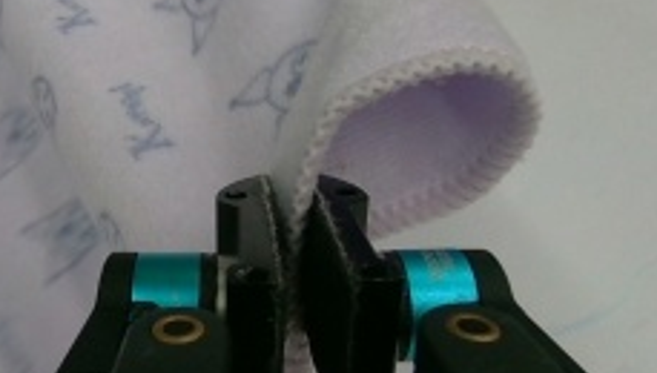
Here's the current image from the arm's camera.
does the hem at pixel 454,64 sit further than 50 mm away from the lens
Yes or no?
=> Yes.
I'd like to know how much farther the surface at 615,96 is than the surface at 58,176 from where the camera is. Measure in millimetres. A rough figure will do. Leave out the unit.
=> 33
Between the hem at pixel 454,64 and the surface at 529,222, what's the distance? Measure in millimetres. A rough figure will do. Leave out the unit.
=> 118
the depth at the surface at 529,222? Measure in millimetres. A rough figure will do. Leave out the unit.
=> 211
